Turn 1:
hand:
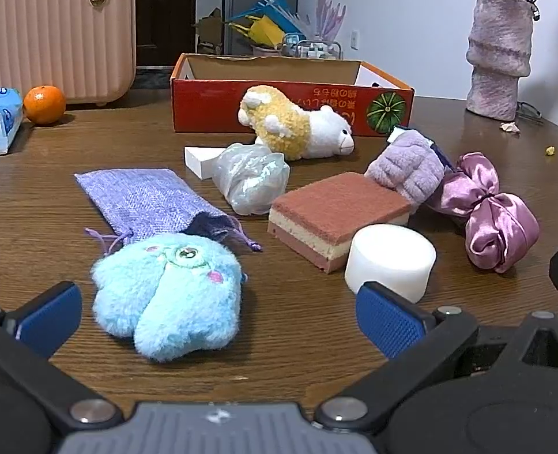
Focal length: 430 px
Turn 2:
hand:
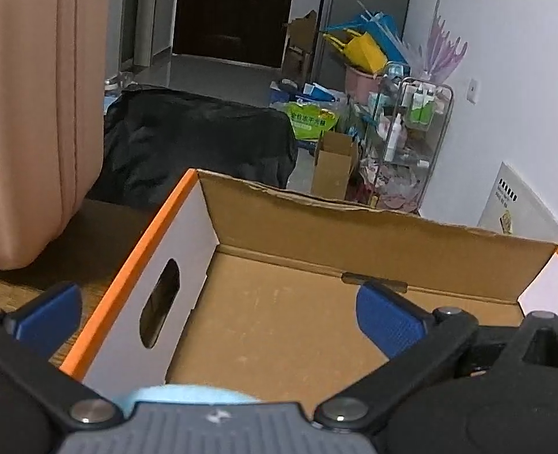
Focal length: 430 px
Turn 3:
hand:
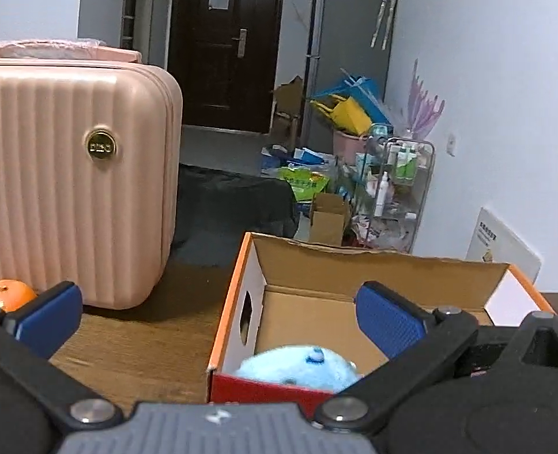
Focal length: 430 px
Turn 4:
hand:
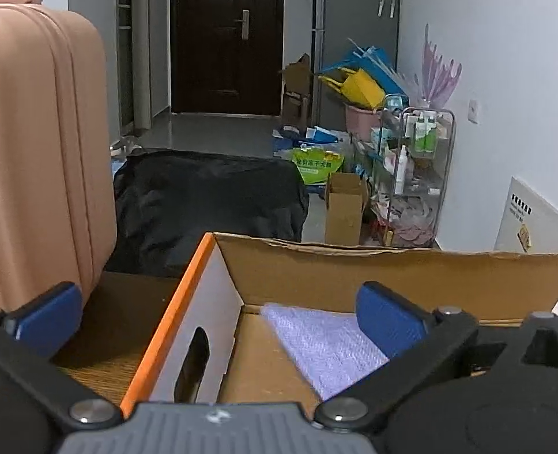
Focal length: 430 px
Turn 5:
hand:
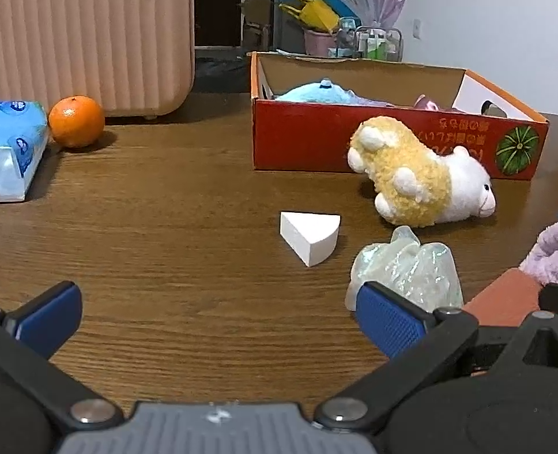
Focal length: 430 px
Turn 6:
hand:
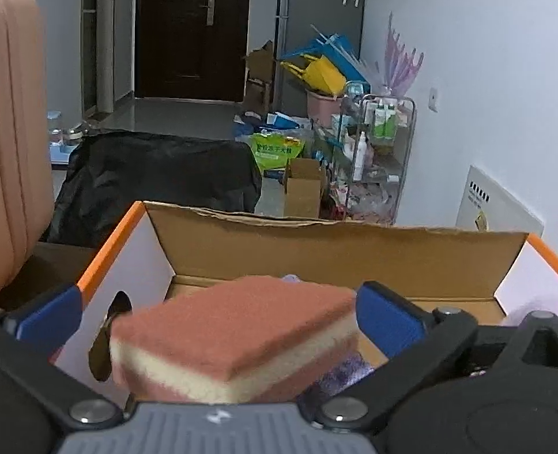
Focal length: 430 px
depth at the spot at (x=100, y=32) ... 320.5 centimeters.
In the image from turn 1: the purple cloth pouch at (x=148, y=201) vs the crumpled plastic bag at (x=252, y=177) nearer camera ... The purple cloth pouch.
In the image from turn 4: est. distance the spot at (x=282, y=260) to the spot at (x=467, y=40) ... 162.7 centimeters.
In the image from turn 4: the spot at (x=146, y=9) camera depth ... 327.7 centimeters.
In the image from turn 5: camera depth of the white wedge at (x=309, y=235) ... 29.2 centimeters.
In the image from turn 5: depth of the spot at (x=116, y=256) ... 28.7 centimeters.
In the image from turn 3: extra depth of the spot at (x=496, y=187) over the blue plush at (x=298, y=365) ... 107.7 centimeters.
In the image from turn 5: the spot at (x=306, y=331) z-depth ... 24.7 centimeters.
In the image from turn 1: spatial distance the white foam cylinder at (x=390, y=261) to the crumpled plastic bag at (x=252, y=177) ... 13.8 centimeters.
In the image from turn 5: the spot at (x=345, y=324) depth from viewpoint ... 25.3 centimeters.
